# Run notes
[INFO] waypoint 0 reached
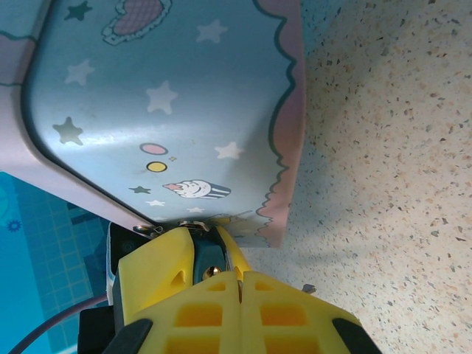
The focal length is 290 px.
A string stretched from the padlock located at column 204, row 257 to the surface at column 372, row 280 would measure 15 centimeters.
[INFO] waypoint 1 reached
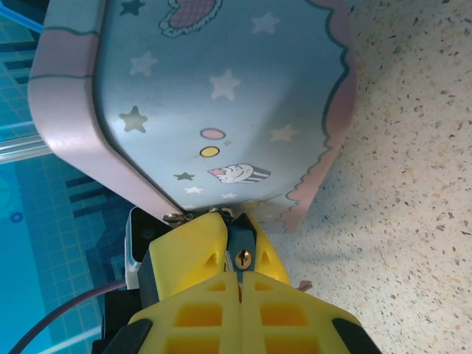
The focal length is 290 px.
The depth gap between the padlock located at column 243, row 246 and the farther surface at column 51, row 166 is 66 centimeters.
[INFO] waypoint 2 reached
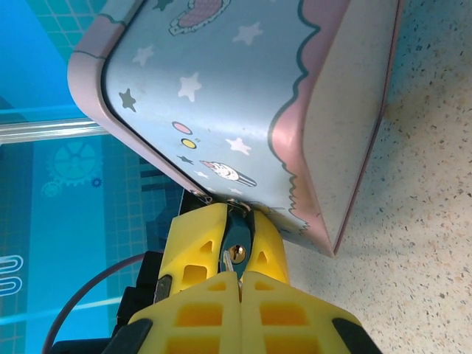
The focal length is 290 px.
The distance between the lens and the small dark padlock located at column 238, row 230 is 12 centimeters.
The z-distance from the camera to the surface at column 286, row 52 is 7 centimeters.
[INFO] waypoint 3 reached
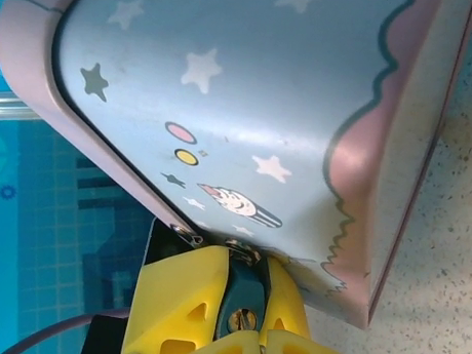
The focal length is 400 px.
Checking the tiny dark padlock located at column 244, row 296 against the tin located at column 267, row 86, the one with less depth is the tin.
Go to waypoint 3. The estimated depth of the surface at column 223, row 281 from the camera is 11 centimeters.
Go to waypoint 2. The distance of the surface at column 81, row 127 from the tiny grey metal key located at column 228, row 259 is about 89 centimeters.
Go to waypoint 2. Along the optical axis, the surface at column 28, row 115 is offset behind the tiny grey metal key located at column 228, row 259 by 68 centimeters.
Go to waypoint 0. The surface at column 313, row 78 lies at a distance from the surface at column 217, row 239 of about 13 centimeters.
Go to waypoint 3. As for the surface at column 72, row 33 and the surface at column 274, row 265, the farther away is the surface at column 274, row 265.
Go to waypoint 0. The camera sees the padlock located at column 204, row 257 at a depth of 11 centimeters.
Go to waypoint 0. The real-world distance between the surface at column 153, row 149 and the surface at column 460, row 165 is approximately 13 centimeters.
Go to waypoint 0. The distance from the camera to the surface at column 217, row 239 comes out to 12 centimeters.
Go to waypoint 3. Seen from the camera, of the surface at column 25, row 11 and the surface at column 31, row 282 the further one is the surface at column 31, row 282.
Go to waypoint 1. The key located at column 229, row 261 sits 12 centimeters from the camera.
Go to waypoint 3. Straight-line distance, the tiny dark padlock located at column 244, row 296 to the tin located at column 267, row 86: 6 centimeters.
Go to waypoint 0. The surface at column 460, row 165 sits 13 centimeters from the camera.
